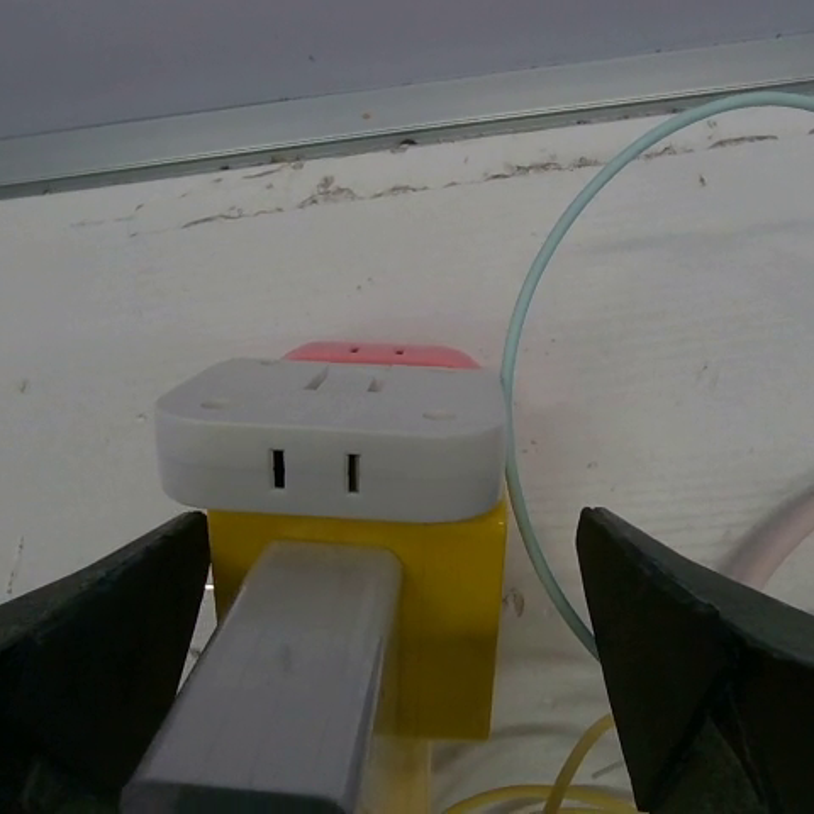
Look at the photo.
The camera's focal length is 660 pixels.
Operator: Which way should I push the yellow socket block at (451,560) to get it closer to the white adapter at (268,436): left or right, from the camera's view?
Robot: left
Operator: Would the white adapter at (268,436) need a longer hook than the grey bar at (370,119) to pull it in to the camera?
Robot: no
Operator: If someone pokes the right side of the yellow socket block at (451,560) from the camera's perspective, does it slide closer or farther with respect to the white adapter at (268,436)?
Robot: closer
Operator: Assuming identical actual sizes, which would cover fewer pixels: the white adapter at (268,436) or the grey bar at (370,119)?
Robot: the grey bar
